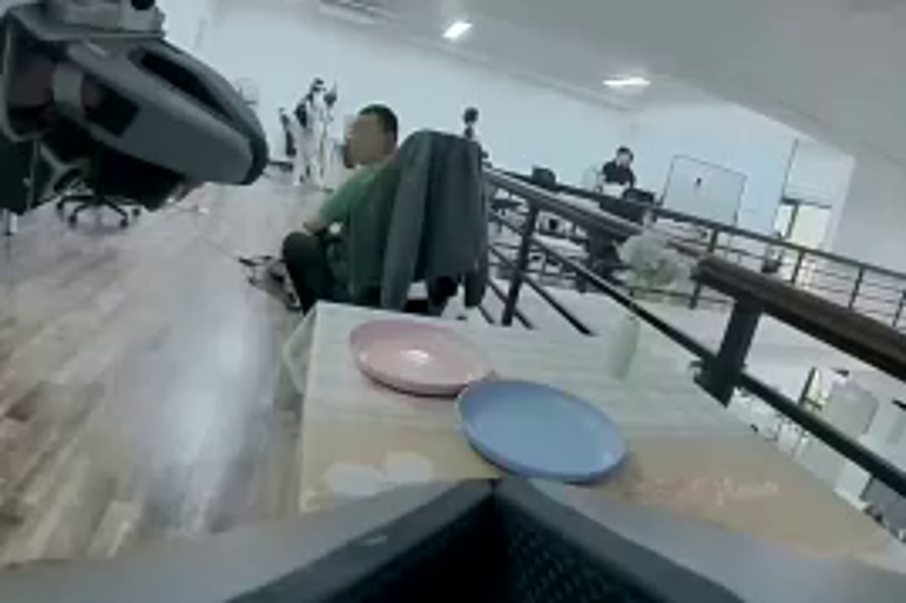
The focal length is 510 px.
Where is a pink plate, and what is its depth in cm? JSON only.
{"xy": [419, 362], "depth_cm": 87.3}
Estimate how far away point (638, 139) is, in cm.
586.2
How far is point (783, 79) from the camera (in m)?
4.433
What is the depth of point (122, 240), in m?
3.133
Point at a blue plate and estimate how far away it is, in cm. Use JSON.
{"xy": [540, 432], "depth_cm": 72.1}
